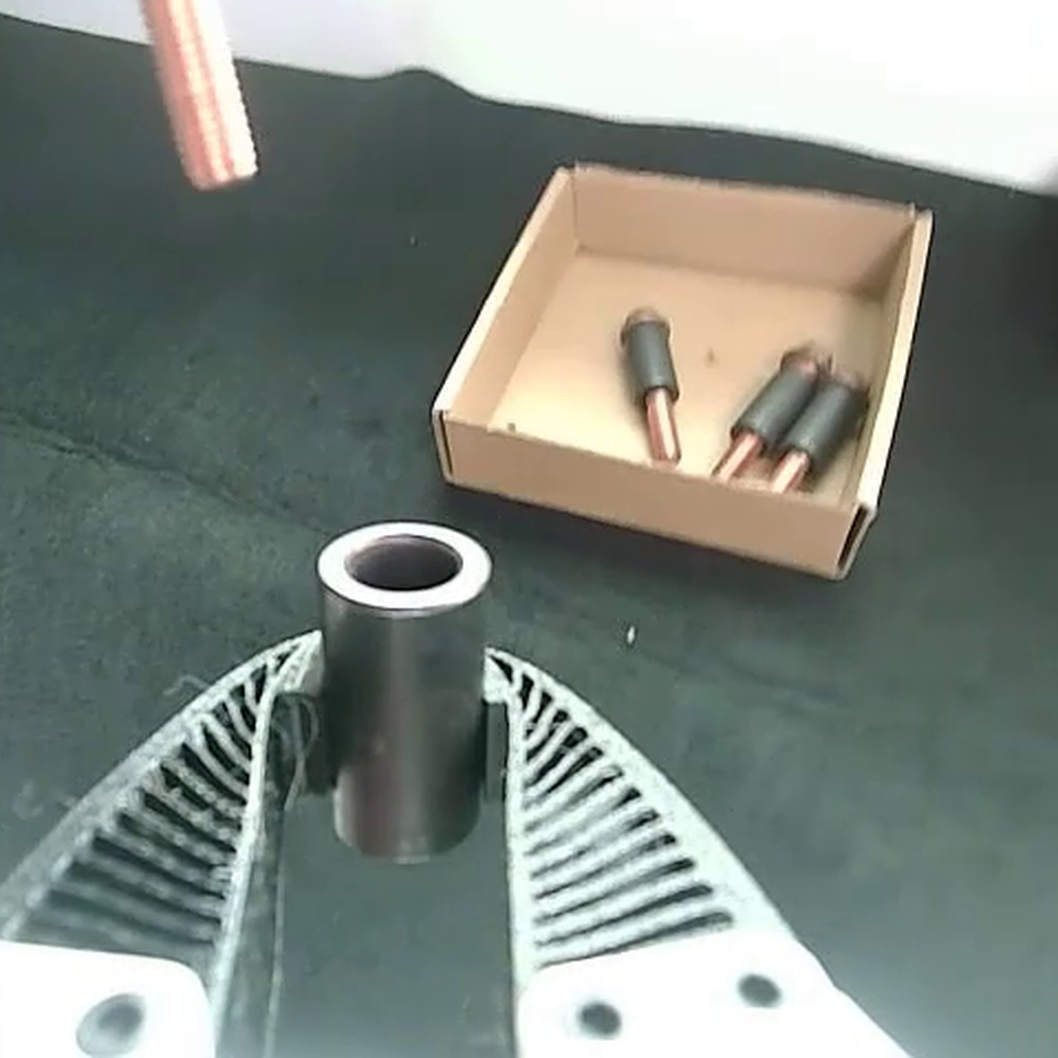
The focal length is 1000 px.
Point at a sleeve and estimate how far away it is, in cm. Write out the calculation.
Pixel: (404, 686)
Endpoints: (320, 687), (483, 696)
Size in pixels = sqrt((483 - 320)**2 + (696 - 687)**2) = 163 px
True size ~ 2.0 cm
Depth = focal length * true size / size in pixels = 1000 * 2.0 / 163 = 12.3 cm
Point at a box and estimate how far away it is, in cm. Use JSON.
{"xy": [494, 402], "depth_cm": 39.7}
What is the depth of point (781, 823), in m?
0.301
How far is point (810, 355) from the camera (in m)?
0.382
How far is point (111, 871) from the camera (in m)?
0.089
